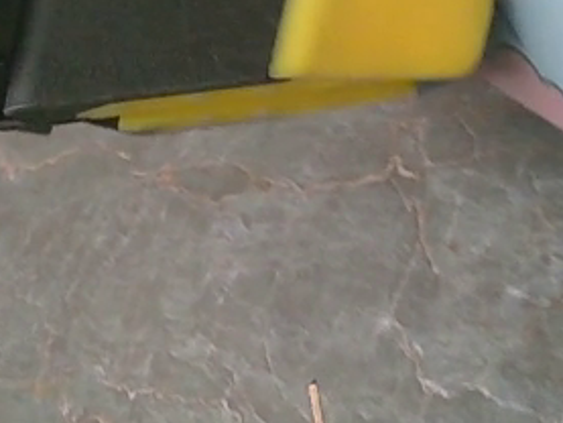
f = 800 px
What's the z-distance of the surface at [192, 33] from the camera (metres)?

0.109 metres

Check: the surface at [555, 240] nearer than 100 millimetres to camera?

No

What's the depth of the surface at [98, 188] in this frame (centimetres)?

37.3 centimetres

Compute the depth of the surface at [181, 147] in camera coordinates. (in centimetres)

33.9 centimetres

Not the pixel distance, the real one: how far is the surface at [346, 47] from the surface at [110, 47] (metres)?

0.032 metres

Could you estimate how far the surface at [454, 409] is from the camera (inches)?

7.4 inches

